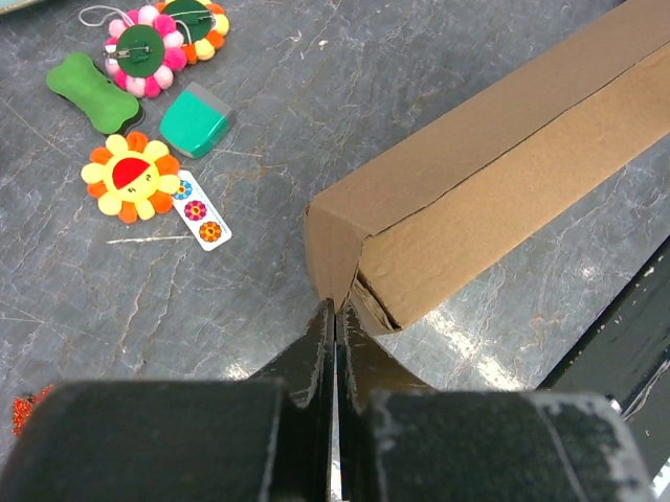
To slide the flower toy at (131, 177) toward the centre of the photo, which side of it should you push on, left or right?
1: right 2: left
2
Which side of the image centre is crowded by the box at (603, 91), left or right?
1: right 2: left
1
